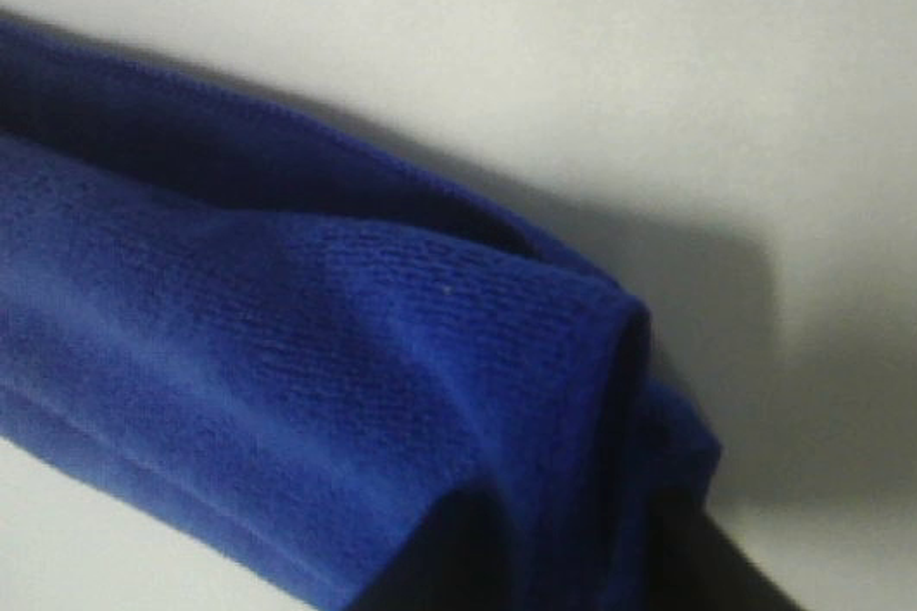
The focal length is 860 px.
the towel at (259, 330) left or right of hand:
left
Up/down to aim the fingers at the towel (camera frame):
up
